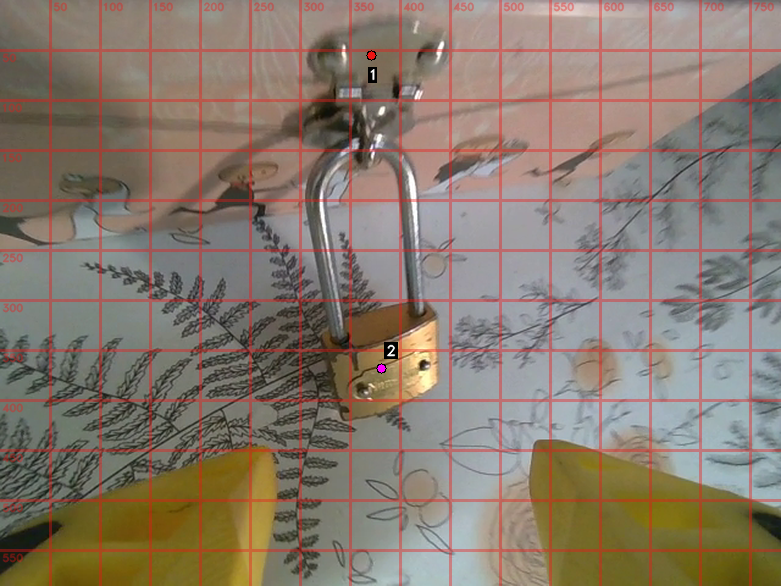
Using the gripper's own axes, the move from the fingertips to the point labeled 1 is 0.2 in to the left, 2.9 in up and 0.5 in forward.
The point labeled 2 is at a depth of 4.7 in.
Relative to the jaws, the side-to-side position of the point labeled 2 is 0.2 in to the left.
